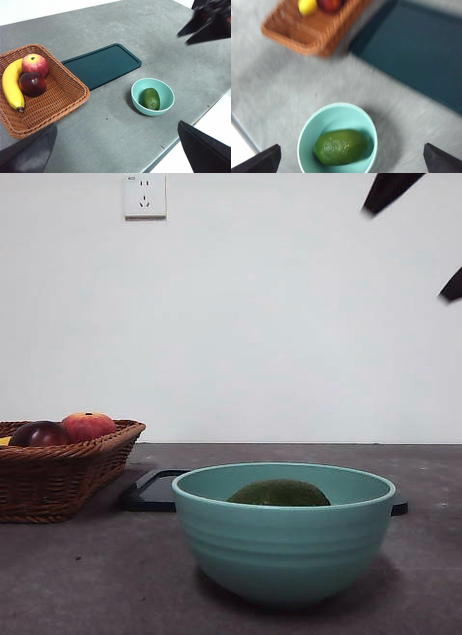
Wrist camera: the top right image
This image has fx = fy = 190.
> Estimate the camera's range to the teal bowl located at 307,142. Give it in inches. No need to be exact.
About 12 inches.
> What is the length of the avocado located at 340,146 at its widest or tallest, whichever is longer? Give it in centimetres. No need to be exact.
About 8 centimetres.
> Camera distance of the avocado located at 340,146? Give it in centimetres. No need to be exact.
About 27 centimetres.
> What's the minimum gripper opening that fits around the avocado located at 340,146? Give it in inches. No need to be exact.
About 2 inches.
